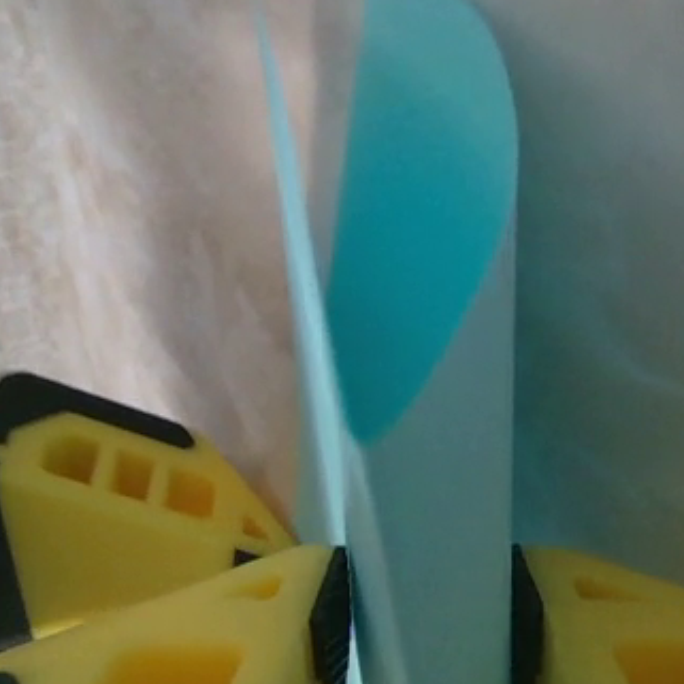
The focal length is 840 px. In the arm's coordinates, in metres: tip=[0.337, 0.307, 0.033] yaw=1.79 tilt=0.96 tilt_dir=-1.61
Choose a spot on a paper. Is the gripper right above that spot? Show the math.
Paper: at (450, 414)
Where the gripper would land: (430, 585)
Gap right in the picture: about -0.005 m (as if seen from straight overhead; perspective puts the point's pixel right of the landing spot)
Gap up in the picture: about 0.018 m
Picture right, in the arm's axes = (cos(yaw), sin(yaw)) = (cos(1.79), sin(1.79)) = (-0.217, 0.976)
Picture up, in the arm's axes = (-sin(yaw), cos(yaw)) = (-0.976, -0.217)
Move = gap right * picture right + gap up * picture up = -0.005 * (-0.217, 0.976) + 0.018 * (-0.976, -0.217) = (-0.016, -0.009) m
New position = tip + move = (0.337, 0.307) + (-0.016, -0.009) = (0.321, 0.298) m
Length of the move = sqrt((-0.016)^2 + (-0.009)^2) = 0.018 m
Lined up (within 0.02 m)? 0.018 < 0.02, so yes
